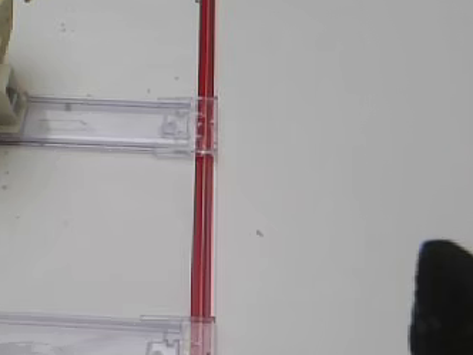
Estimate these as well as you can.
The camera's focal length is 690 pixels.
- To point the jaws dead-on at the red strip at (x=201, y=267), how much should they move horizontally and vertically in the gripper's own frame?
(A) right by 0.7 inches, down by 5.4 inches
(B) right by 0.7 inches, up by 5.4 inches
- A
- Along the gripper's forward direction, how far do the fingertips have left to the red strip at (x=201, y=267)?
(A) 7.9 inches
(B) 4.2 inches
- A
